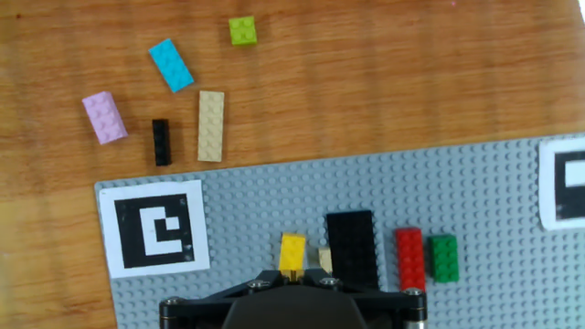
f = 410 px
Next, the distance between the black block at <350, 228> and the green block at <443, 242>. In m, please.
0.066m.
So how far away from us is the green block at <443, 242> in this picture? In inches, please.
11.4in.
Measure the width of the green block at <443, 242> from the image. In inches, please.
0.7in.
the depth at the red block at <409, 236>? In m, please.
0.288m.
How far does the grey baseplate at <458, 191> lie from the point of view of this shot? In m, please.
0.295m.
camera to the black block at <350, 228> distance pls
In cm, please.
29.2cm.
